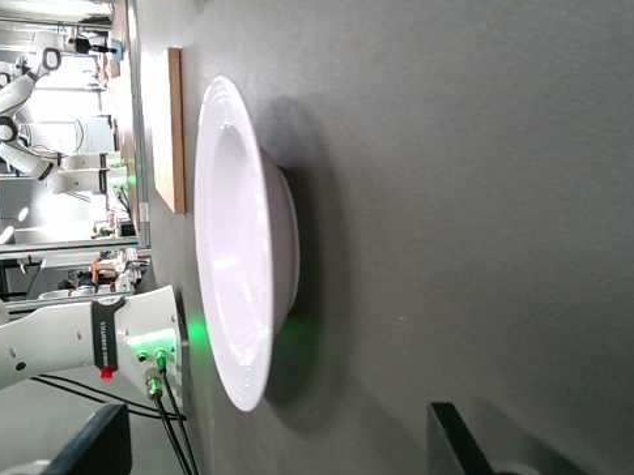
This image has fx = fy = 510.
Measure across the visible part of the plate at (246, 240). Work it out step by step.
Physical size ~ 17.3 cm
Edges: (232, 84), (261, 397)
Size in pixels = sqrt((261 - 232)**2 + (397 - 84)**2) = 314 px
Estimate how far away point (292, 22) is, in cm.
28.9
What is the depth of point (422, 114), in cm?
17.7
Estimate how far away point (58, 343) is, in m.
0.818
